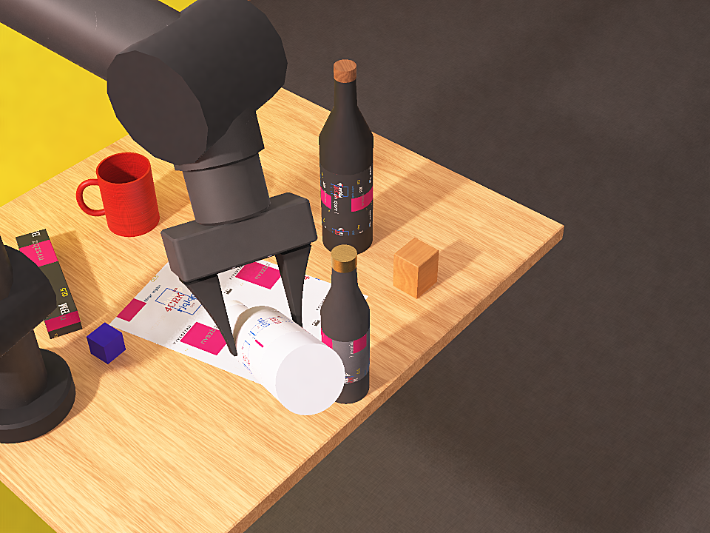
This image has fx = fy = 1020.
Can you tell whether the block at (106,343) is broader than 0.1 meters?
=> No.
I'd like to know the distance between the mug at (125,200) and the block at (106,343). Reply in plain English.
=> About 0.25 meters apart.
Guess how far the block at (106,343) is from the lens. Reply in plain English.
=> The depth is 1.34 meters.
